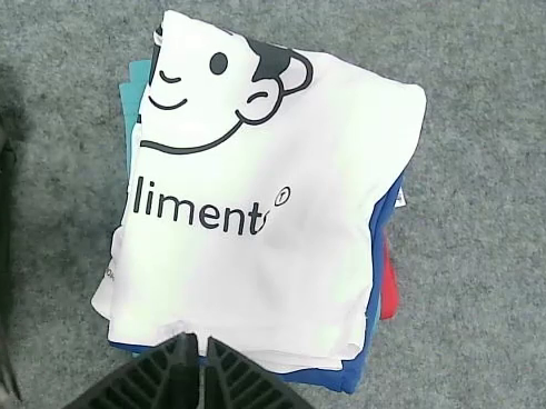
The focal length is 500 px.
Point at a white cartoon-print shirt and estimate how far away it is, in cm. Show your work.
Position in the image: (255, 201)
Opposite edges: (128, 176), (386, 226)
Size in the image = √((386 - 128)² + (226 - 176)²) = 263 px
Actual size ≈ 13.7 cm
Distance = focal length · actual size / size in the image = 500 · 13.7 / 263 = 26.0 cm
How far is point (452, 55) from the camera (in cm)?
38.0
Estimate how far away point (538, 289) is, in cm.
36.9
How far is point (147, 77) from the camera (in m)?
0.287
